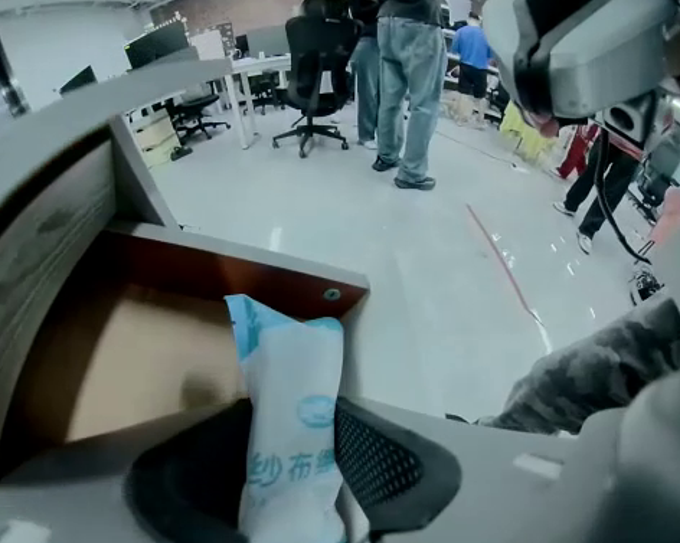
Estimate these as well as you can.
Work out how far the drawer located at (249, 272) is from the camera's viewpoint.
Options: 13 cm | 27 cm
13 cm
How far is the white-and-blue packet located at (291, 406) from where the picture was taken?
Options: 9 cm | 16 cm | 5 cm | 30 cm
9 cm
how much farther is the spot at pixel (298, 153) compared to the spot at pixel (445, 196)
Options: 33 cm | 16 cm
33 cm
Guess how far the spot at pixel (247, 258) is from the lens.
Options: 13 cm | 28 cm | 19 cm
13 cm
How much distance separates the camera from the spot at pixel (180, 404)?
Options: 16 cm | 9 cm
9 cm
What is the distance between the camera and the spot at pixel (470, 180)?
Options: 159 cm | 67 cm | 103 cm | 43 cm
159 cm
